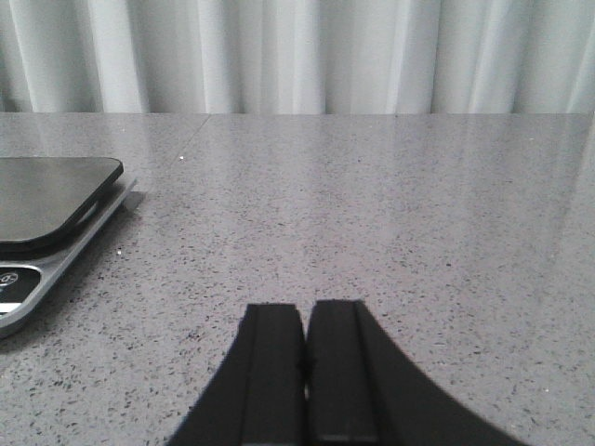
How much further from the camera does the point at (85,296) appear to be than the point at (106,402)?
Roughly 2.7 inches.
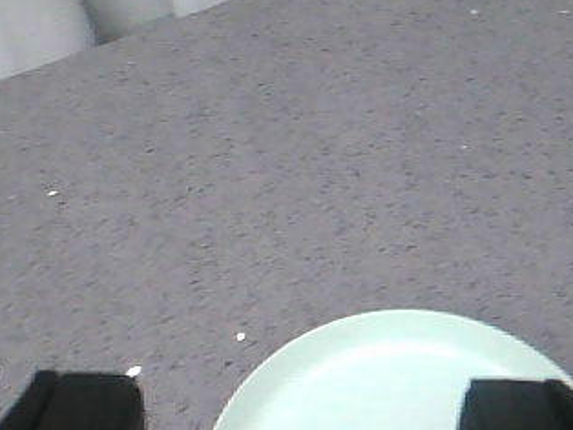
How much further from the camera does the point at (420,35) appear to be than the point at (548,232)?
Roughly 4.4 inches.
